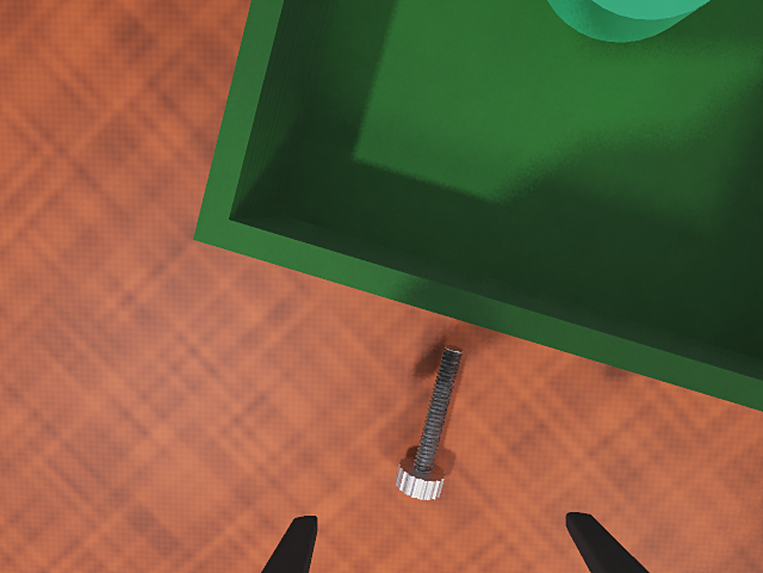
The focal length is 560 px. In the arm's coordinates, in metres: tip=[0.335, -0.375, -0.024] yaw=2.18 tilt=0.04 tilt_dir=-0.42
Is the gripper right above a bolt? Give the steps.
Bolt: pixel (422, 467)
Where the gripper would land: (431, 433)
Error right in the picture ≈ -0.003 m
Error up in the picture ≈ -0.011 m
Picture right, in the arm's axes = (cos(yaw), sin(yaw)) = (cos(2.18), sin(2.18)) = (-0.572, 0.820)
Picture up, in the arm's axes = (-sin(yaw), cos(yaw)) = (-0.820, -0.572)
Move = error right × picture right + error up × picture up = -0.003 × (-0.572, 0.820) + (-0.011) × (-0.820, -0.572) = (0.011, 0.004) m
Target = tip + move = (0.335, -0.375) + (0.011, 0.004) = (0.346, -0.371) m
Distance to move = √(0.011² + 0.004²) = 0.012 m
Lined up (within 0.02 m)? 0.012 < 0.02, so yes
